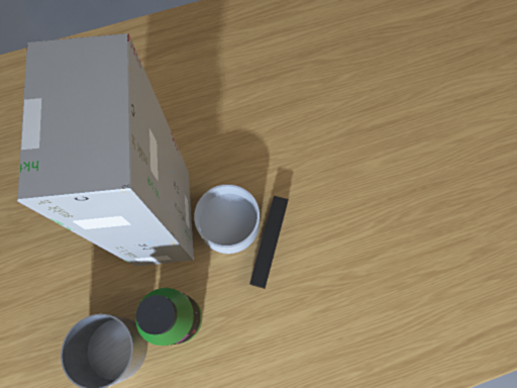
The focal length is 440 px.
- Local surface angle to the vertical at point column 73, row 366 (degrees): 1°
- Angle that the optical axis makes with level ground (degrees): 73°
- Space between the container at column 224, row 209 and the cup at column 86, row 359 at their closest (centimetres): 10.4 cm
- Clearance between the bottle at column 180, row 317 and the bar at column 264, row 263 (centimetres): 5.5 cm
